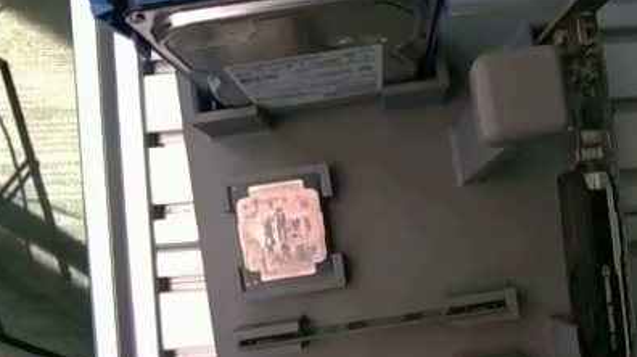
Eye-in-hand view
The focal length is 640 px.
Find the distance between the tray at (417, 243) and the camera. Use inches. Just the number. 13.3
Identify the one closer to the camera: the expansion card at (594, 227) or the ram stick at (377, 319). expansion card
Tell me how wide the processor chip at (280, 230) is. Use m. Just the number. 0.044
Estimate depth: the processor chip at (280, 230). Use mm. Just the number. 324
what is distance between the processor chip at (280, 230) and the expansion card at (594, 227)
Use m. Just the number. 0.154
